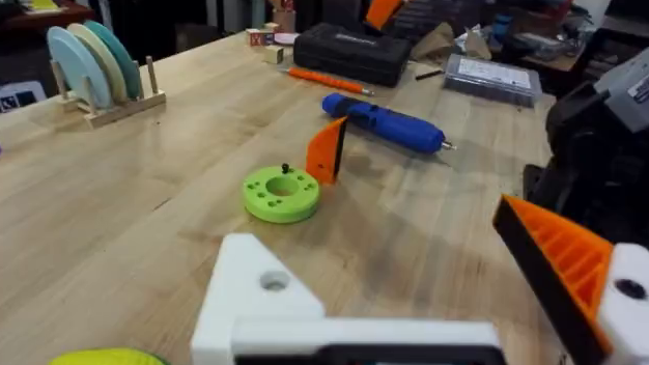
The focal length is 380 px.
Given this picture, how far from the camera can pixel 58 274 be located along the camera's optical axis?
1.069 feet

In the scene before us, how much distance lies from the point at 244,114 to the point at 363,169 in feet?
0.734

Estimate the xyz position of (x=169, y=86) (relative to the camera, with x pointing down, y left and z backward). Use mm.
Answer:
(-168, 272, -665)

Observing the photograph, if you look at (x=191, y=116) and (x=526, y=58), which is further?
(x=526, y=58)

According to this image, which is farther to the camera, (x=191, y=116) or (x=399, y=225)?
(x=191, y=116)

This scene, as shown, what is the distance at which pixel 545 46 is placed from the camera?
4.376 feet

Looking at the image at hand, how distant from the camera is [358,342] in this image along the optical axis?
0.325 ft

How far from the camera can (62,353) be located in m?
0.272

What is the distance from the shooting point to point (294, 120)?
24.07 inches

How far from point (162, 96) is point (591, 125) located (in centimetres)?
57.4

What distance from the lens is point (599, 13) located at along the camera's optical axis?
166.5cm

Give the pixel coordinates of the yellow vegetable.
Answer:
(109, 361)

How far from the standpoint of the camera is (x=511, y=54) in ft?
4.355

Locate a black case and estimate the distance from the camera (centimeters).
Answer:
(351, 49), 77.3 centimeters

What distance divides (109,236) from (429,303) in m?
0.313

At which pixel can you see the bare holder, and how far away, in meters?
(128, 107), 0.559 meters

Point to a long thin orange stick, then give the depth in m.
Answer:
(327, 81), 0.744 m

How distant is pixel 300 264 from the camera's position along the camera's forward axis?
0.366 m

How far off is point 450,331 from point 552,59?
4.952 ft

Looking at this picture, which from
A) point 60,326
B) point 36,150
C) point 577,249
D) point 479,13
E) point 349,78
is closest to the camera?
point 577,249

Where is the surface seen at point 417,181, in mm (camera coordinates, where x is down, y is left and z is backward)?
(-1, -125, -508)

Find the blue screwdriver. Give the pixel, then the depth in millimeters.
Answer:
(384, 120), 571 millimeters
